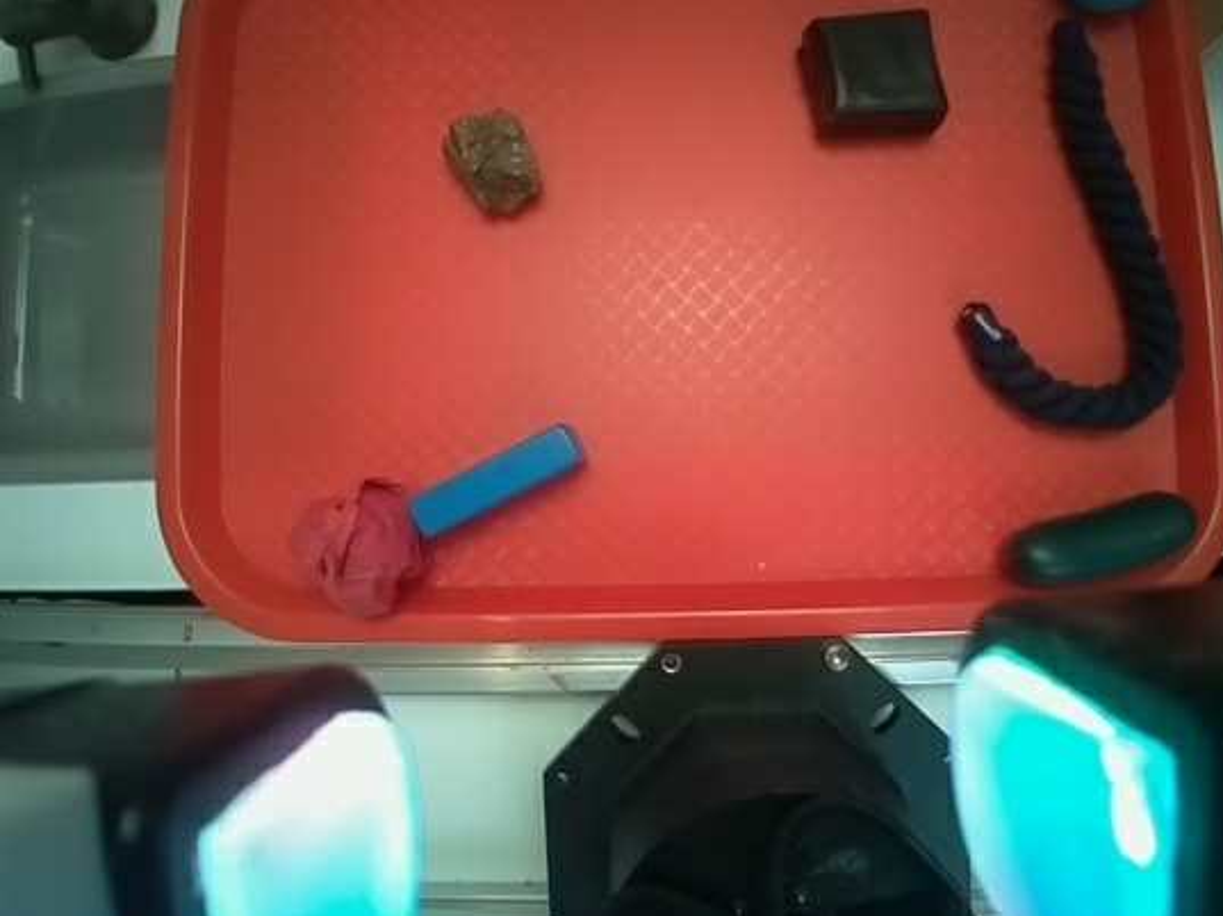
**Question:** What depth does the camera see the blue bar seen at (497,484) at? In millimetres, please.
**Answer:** 271 millimetres

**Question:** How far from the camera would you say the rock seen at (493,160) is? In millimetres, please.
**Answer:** 282 millimetres

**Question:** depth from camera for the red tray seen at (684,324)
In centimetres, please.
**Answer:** 29.3 centimetres

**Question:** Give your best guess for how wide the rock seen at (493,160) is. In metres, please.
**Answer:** 0.032 metres

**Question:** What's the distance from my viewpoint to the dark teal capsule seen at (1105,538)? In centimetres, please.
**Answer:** 27.7 centimetres

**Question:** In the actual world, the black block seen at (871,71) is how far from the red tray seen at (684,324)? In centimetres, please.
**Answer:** 11.9 centimetres

